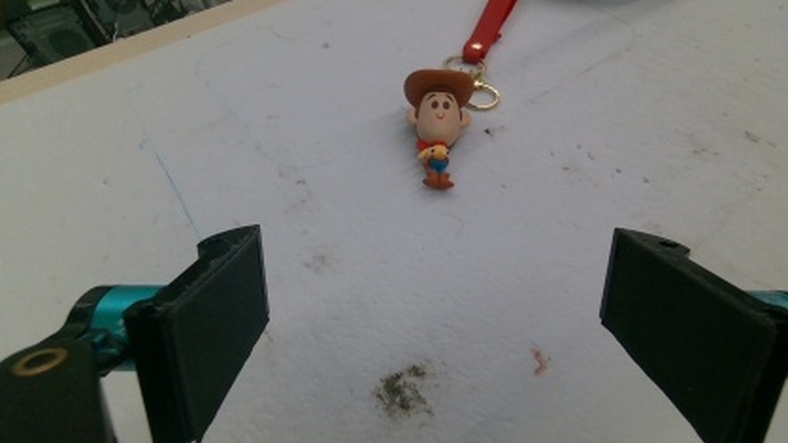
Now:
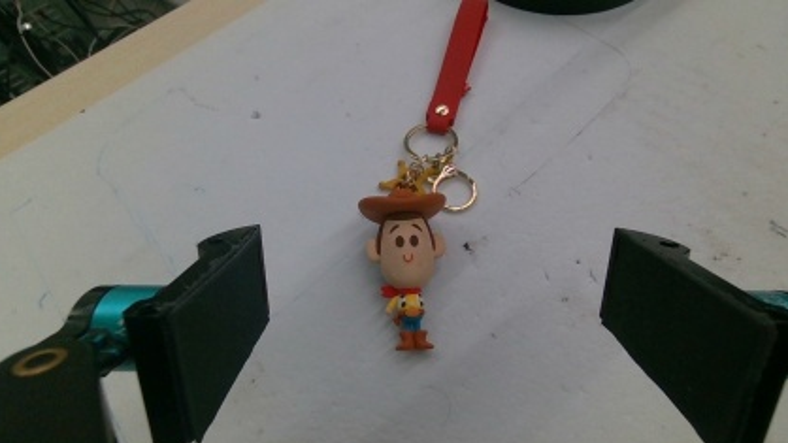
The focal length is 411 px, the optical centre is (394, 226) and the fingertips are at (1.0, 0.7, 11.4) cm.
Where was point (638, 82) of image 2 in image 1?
[640, 41]
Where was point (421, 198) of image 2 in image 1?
[456, 73]
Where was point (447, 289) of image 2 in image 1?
[469, 155]
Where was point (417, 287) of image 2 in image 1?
[444, 141]
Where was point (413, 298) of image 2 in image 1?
[441, 147]
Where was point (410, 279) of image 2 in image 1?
[439, 132]
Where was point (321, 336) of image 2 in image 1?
[362, 177]
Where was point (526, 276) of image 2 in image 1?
[535, 152]
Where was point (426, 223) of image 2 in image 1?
[457, 101]
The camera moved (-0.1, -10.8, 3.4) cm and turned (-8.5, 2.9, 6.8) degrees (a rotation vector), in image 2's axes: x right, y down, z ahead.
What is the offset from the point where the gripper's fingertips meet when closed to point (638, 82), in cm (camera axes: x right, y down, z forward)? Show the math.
Same point in image 1: (640, 41)
Lens distortion: small
Corrected for the turn = (640, 41) rotated by (8.5, -2.9, -6.8) degrees = (604, -61)
Disparity in y = -61 - 82 = -143 px
Pixels from centre = -61 - 226 = -287 px
Depth = (focal length * move down - pixels from centre * move ahead) / disparity = (411 * (-10.8) - (-287) * 3.4) / (-143) = (-4438.8 - (-975.8)) / (-143) = -3463 / (-143) = 24.2 cm
Right of the camera ≈ 14.5 cm
Down from the camera ≈ -8.6 cm
Offset = (right, down, depth) - fingertips = (14.5, -8.6, 24.2) - (1.0, 0.7, 11.4) = (13.5, -9.3, 12.8) cm
Would closing now pinch that exact spot? no
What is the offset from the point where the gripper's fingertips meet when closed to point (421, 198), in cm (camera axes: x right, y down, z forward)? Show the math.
Same point in image 1: (456, 73)
Lens distortion: small
Corrected for the turn = (456, 73) rotated by (8.5, -2.9, -6.8) degrees = (415, -5)
Disparity in y = -5 - 198 = -203 px
Pixels from centre = -5 - 226 = -231 px
Depth = (focal length * move down - pixels from centre * move ahead) / disparity = (411 * (-10.8) - (-231) * 3.4) / (-203) = (-4438.8 - (-785.4)) / (-203) = -3653.4 / (-203) = 18.0 cm
Right of the camera = (x - centre x) * depth / focal length = (421 - 394) * 18.0 / 411 = 1.2 cm
Down from the camera = (y - centre y) * depth / focal length = (198 - 226) * 18.0 / 411 = -1.2 cm
Offset = (right, down, depth) - fingertips = (1.2, -1.2, 18.0) - (1.0, 0.7, 11.4) = (0.2, -1.9, 6.6) cm
Would closing now pinch that exact spot? no
